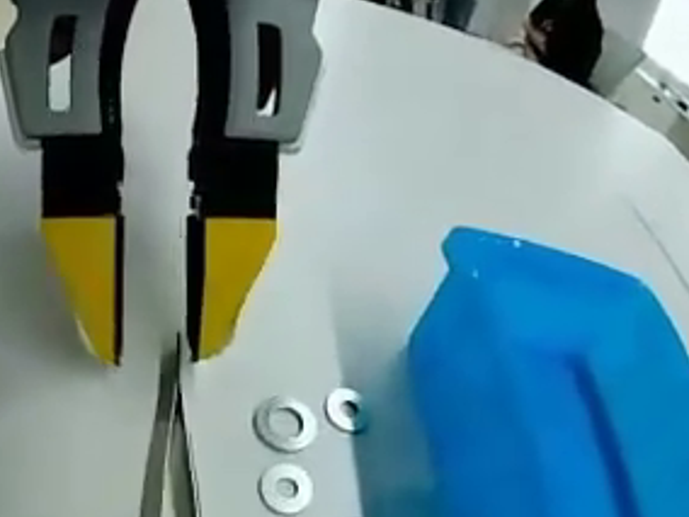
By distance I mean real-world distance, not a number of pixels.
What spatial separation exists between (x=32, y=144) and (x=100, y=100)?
0.022 m

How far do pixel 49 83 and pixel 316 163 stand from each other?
0.180 metres

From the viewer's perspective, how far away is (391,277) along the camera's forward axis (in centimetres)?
22.8

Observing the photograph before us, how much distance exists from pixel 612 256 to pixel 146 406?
0.340 m

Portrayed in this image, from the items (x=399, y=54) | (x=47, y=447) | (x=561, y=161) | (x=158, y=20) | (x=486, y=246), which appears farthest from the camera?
(x=399, y=54)

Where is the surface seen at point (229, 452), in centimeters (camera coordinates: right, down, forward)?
(-3.3, 5.7, 14.0)

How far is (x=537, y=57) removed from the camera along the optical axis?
2.118m

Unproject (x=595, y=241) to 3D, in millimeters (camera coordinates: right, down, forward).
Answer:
(190, -21, 353)

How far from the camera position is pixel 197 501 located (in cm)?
12.4

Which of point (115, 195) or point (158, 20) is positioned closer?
point (115, 195)

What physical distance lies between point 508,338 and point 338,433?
0.063m

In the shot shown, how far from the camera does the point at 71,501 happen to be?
4.37 inches

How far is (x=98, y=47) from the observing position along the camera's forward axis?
11.4cm

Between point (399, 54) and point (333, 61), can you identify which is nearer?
point (333, 61)

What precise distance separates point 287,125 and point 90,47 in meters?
0.056

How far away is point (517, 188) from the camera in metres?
0.360

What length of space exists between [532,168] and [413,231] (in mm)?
199

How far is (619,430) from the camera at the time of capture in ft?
0.661

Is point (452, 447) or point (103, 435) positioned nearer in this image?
point (103, 435)

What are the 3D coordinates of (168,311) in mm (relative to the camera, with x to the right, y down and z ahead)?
(-61, 18, 172)

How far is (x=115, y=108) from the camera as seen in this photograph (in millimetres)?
124

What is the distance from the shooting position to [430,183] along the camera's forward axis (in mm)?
311

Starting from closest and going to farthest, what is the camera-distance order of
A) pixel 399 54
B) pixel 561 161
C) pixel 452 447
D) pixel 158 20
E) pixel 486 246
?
pixel 452 447, pixel 486 246, pixel 158 20, pixel 561 161, pixel 399 54
